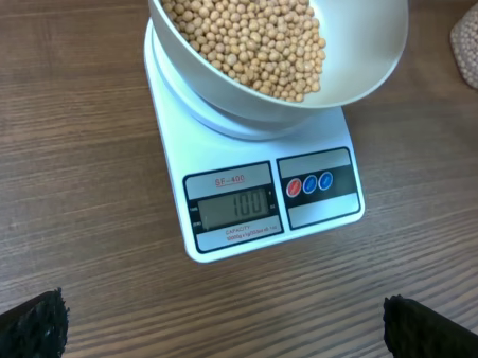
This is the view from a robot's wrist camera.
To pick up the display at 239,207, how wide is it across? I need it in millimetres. Around 20 millimetres, I'd say.
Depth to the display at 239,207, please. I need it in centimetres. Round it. 25 centimetres or so.
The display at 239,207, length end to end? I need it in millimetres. It measures roughly 51 millimetres.
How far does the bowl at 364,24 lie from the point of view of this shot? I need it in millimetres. Roughly 243 millimetres from the viewpoint.
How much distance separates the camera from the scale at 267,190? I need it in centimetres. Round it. Close to 26 centimetres.
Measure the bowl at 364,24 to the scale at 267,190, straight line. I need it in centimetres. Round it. About 14 centimetres, straight-line.
